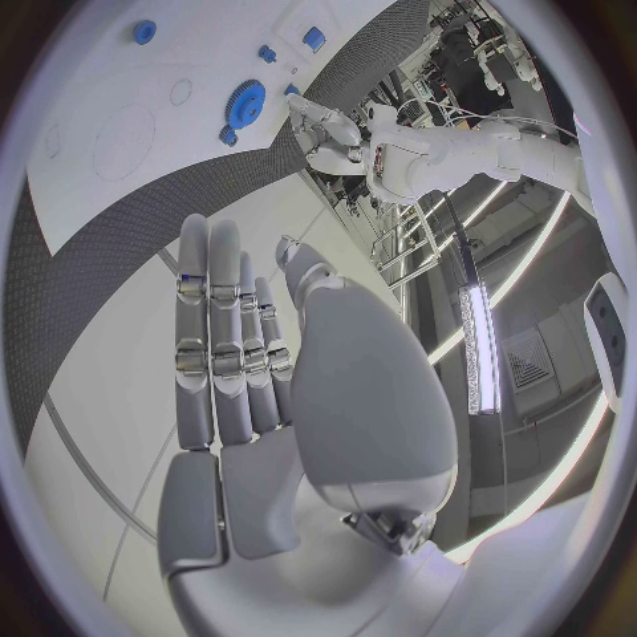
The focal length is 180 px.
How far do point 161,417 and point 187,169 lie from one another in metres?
1.038

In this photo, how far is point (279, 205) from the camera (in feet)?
3.827

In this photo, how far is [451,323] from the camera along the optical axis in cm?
234.5

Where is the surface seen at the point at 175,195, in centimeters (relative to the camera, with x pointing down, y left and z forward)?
(-14.7, 20.5, 19.7)

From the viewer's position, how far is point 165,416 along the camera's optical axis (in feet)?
2.424

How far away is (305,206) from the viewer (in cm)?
130.3

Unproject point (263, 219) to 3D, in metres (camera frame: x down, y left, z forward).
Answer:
(-0.539, 0.337, 1.124)

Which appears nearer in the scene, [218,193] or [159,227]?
[159,227]

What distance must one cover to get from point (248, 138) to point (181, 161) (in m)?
0.134

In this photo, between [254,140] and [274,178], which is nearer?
[254,140]

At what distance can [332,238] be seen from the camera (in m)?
1.424

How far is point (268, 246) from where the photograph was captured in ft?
3.798

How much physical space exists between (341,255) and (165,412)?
1527 millimetres

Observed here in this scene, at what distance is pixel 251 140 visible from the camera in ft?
0.821

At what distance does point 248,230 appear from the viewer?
1.073 metres

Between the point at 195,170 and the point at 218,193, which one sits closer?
the point at 195,170

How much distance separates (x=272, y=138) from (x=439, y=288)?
11.000 ft

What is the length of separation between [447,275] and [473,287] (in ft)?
9.508

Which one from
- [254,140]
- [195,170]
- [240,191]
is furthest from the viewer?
[240,191]

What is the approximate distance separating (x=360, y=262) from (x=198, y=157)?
4.874 feet

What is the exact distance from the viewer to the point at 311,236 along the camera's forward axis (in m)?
1.337

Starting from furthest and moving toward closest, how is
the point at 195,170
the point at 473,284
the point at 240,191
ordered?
the point at 473,284 > the point at 240,191 > the point at 195,170

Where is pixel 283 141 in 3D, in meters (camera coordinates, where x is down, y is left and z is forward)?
(-0.341, 0.071, 0.347)
